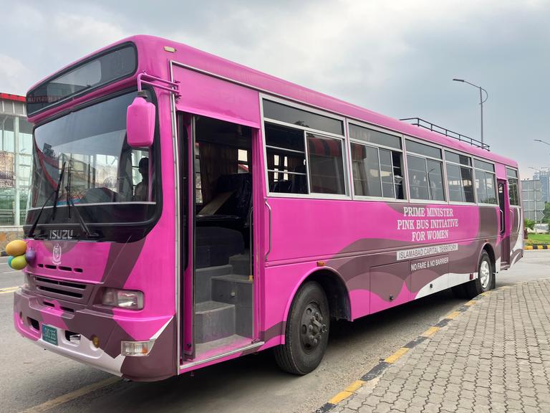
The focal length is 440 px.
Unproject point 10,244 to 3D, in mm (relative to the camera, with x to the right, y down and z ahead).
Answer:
(-2496, 361, 4148)

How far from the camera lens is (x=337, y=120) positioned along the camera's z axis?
544 cm

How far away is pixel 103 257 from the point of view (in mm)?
3436

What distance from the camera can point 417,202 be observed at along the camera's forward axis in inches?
274

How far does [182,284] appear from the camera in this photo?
3.56 m

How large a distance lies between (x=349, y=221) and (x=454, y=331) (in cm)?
214

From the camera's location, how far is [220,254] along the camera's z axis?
190 inches

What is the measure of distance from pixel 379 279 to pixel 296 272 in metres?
1.79

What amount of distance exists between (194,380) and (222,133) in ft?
9.57

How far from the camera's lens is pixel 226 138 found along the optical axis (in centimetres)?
576

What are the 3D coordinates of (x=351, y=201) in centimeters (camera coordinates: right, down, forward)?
(95, -7, 547)

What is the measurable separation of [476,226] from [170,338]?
24.4 feet

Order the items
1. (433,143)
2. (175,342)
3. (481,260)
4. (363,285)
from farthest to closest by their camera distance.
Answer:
(481,260)
(433,143)
(363,285)
(175,342)

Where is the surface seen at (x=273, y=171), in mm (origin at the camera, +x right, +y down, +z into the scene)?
(-11, -355, 4410)

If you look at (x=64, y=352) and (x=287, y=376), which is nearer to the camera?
(x=64, y=352)

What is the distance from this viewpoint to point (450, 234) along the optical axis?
790 centimetres

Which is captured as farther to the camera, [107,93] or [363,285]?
[363,285]

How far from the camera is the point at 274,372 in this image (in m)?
4.90

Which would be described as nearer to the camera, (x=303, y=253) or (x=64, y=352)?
(x=64, y=352)

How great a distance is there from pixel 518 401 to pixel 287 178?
2.87 metres

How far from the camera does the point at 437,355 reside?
4844mm

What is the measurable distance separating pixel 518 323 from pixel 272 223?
4.39m

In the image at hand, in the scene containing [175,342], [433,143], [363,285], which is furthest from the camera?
[433,143]
